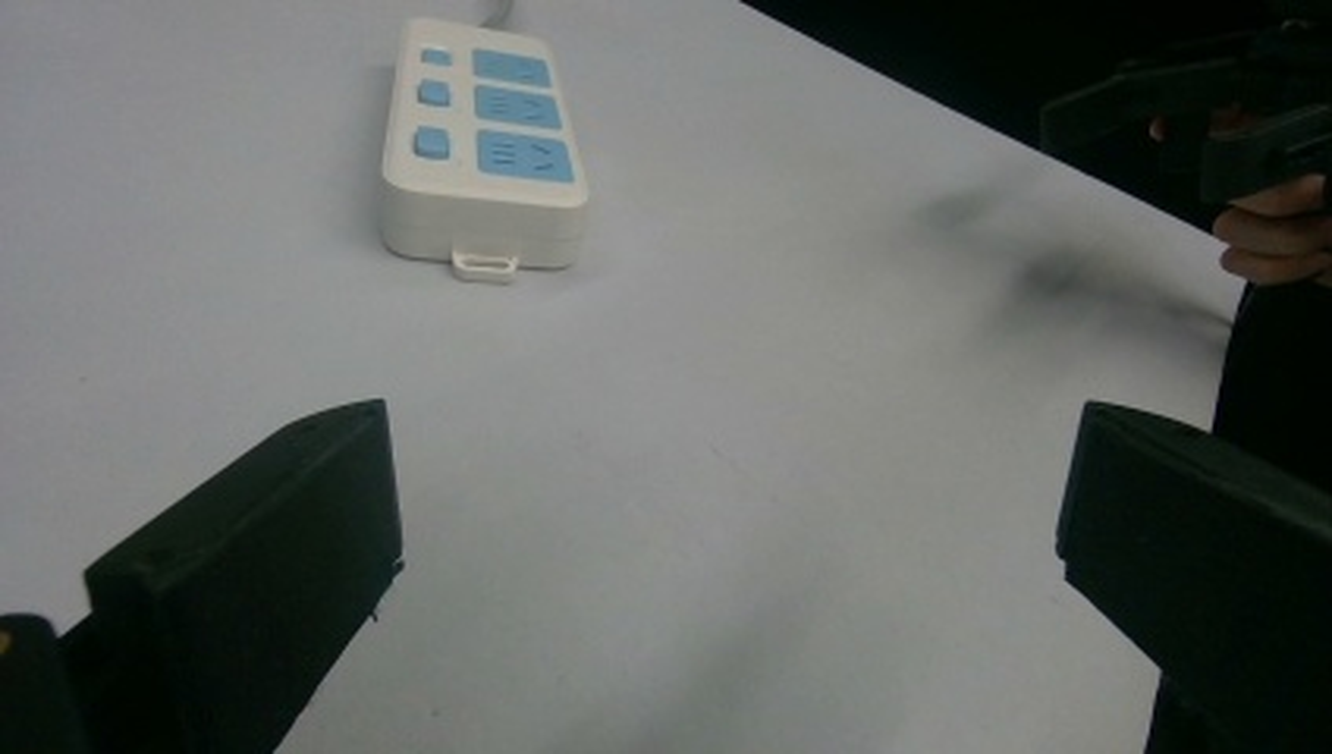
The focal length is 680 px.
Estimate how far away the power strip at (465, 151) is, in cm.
24.1
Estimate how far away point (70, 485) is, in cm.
15.4
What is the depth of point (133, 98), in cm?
26.8
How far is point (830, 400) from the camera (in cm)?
24.8
